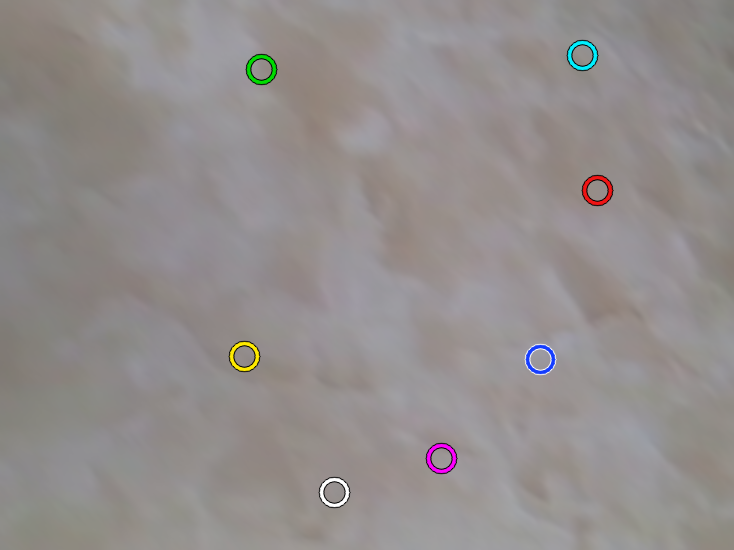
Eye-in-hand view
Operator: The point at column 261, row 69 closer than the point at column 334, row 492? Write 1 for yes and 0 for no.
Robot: 0
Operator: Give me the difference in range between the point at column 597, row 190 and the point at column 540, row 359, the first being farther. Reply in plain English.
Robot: Taking the point at column 540, row 359 as the reference, the point at column 597, row 190 is farther away by 6.1cm.
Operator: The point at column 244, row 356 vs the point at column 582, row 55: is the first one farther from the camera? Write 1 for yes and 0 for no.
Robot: 0
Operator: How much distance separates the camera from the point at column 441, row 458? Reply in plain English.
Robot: From the lens, the point at column 441, row 458 is about 32.4cm away.
